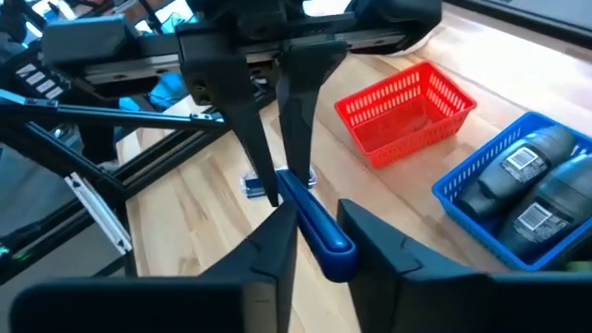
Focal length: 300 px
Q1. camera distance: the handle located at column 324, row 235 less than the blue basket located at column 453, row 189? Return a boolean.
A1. True

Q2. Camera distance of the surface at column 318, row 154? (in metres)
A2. 0.47 m or so.

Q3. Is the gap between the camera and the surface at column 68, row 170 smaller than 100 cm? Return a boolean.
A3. True

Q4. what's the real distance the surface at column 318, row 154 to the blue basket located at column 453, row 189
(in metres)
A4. My estimate is 0.20 m.

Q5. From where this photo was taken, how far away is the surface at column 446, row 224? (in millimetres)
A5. Looks like 353 mm.

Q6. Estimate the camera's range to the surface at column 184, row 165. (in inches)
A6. Close to 22 in.

